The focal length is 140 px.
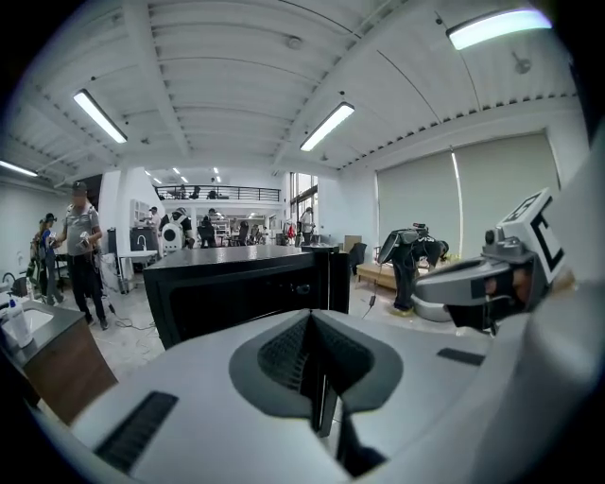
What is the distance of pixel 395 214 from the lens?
2.812 m

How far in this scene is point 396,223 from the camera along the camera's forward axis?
2812 mm

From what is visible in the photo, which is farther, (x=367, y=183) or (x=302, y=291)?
(x=367, y=183)

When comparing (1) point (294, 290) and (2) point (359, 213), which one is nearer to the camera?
(1) point (294, 290)

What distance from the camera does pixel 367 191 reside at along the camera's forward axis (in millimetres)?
3226

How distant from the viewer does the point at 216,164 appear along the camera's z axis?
2.641 m

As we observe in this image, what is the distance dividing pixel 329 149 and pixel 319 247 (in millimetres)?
3300

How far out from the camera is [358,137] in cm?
232.5

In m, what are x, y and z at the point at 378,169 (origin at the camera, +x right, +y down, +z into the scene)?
(1.746, -1.703, 2.956)

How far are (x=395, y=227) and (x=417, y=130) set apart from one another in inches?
78.81

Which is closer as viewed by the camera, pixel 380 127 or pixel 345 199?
pixel 380 127

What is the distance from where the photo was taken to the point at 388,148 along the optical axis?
8.089 feet

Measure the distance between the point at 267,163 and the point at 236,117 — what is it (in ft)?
4.575

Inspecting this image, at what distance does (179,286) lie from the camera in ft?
0.562

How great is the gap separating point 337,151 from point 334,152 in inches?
2.80

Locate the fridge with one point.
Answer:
[236, 288]

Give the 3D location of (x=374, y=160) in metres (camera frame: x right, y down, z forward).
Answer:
(1.596, -1.858, 2.812)

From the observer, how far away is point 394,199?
2.798 m
